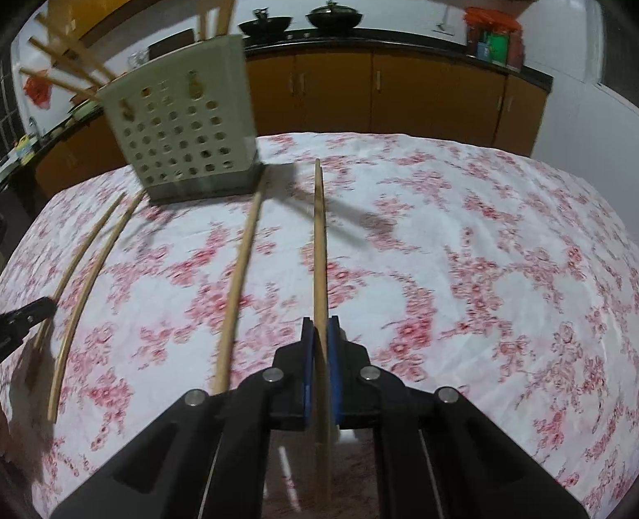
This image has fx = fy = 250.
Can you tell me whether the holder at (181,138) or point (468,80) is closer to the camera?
the holder at (181,138)

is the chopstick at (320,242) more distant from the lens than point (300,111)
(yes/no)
no

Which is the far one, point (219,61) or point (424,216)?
point (424,216)

